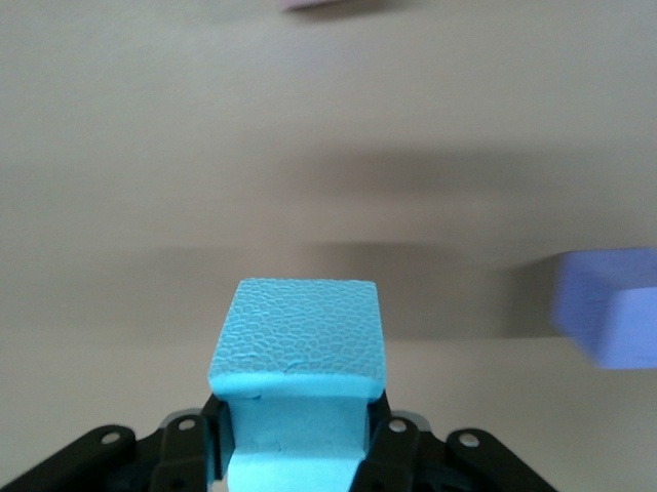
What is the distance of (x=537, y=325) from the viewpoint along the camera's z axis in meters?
0.31

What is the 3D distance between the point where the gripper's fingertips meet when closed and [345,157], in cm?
16.0

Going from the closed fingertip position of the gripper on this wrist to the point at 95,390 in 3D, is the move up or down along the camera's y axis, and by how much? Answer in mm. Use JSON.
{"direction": "down", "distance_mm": 64}

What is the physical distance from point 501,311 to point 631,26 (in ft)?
0.66

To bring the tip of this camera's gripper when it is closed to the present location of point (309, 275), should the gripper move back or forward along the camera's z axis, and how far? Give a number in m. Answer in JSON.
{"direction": "forward", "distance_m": 0.136}

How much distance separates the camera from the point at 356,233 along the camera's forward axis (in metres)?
0.29

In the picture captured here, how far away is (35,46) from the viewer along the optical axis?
0.24m

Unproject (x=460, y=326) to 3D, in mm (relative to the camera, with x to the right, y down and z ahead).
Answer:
(102, 63, 314)

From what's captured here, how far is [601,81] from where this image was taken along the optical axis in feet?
0.81

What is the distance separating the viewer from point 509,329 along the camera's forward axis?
0.31 meters

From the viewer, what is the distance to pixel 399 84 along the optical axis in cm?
25.0

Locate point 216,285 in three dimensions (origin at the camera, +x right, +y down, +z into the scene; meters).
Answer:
(-0.088, 0.029, 0.304)

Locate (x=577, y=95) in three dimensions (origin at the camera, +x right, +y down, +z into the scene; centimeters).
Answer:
(15.7, -9.7, 25.1)

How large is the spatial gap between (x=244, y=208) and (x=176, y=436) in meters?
0.19

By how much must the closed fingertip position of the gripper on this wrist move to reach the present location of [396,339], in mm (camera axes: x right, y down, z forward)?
(64, 14, 155)

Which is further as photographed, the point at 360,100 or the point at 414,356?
the point at 414,356

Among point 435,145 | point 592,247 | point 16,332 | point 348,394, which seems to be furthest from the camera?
point 16,332

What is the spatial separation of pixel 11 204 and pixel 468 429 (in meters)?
0.33

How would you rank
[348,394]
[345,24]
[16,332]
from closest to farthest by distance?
[348,394] → [345,24] → [16,332]

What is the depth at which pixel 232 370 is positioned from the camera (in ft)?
0.41

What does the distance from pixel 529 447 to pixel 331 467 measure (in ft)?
1.02

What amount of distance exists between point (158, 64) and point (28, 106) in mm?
93

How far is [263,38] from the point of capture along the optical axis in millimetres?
242

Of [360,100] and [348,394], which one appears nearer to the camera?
[348,394]

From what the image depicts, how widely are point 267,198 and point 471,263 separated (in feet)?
0.51

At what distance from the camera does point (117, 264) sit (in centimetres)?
29.8

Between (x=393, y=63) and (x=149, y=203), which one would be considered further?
(x=149, y=203)
